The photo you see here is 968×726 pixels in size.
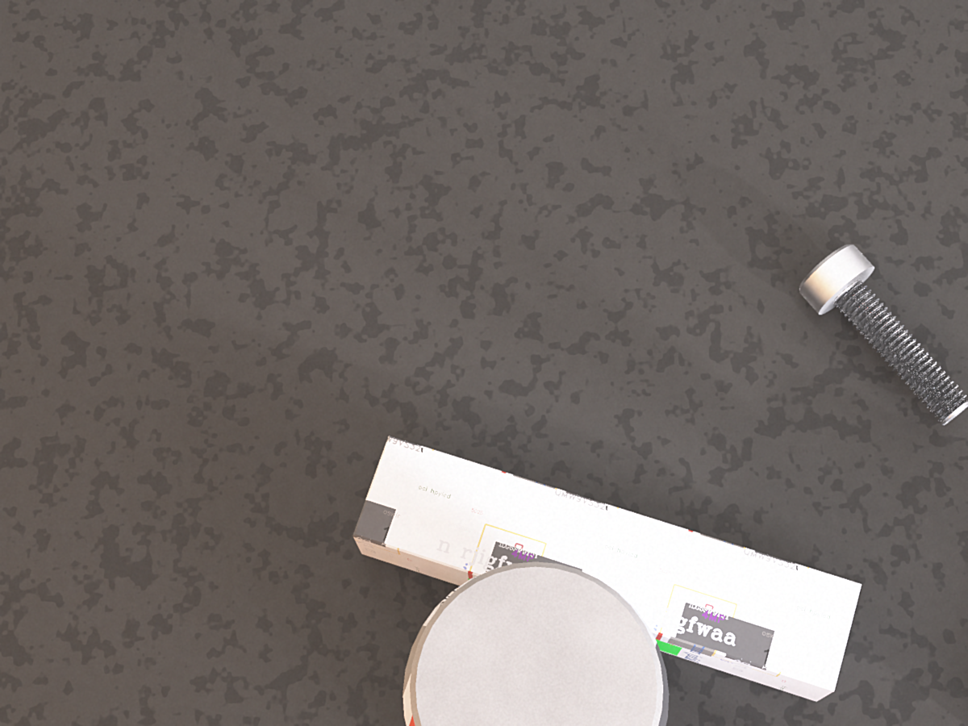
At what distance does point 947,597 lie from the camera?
631 mm

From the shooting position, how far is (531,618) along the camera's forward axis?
48.4 cm

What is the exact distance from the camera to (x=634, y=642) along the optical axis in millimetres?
481

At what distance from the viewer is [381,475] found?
61.3 cm

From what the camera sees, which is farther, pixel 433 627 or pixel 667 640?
pixel 667 640

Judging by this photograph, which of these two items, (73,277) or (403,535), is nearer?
(403,535)

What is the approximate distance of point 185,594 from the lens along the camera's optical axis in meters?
0.638

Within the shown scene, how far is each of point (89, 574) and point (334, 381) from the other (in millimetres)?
130

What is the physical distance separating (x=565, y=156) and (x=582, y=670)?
0.950 ft

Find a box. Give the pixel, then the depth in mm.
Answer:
(626,550), 602 mm

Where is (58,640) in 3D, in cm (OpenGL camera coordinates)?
(-17.5, -11.4, -63.3)

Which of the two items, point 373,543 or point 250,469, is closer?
point 373,543

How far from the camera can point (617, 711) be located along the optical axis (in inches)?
18.68

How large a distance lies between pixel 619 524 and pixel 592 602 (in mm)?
122

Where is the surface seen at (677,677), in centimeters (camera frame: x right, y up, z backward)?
(7.8, -12.7, -62.3)

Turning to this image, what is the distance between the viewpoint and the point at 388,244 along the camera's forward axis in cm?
68.6

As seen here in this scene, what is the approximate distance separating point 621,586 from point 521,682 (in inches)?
5.00

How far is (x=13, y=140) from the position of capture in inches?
27.81
